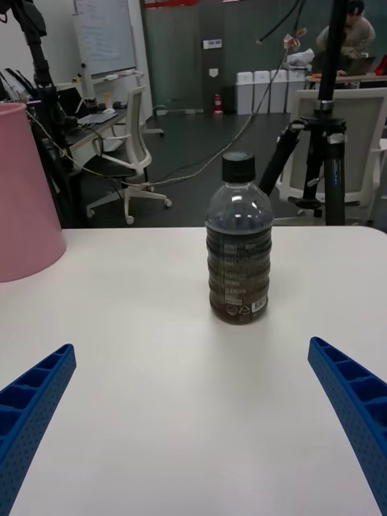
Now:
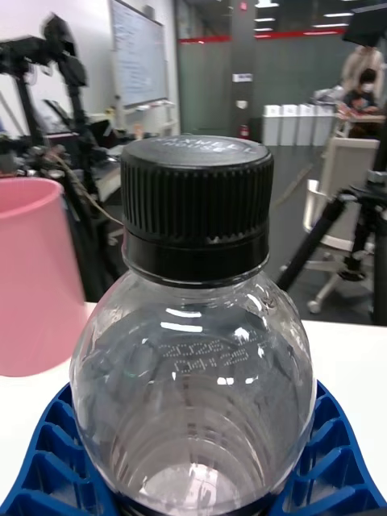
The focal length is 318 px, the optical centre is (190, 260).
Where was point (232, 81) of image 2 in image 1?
[202, 48]
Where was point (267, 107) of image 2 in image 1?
[239, 75]
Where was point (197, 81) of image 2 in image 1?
[167, 50]
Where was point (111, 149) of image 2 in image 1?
[82, 118]
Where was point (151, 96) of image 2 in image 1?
[119, 65]
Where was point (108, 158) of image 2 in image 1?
[79, 126]
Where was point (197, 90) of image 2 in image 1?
[167, 59]
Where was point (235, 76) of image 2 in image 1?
[204, 42]
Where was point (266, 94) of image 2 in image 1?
[237, 61]
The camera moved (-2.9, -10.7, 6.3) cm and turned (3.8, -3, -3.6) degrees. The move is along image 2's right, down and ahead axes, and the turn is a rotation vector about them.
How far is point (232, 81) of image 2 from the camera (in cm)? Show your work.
Same point in image 1: (202, 48)
Lens distortion: small
With the camera's turn undone = (202, 48) rotated by (-3.8, 3, 3.6) degrees = (230, 78)
Parallax in y = 78 - 81 = -3 px, too small to triangulate
Depth by eye ≈ 567.4 cm
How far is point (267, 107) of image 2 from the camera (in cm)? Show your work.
Same point in image 1: (239, 75)
Lens distortion: small
With the camera's turn undone = (239, 75) rotated by (-3.8, 3, 3.6) degrees = (265, 104)
Parallax in y = 104 - 107 = -3 px, too small to triangulate
Depth by eye ≈ 569.0 cm
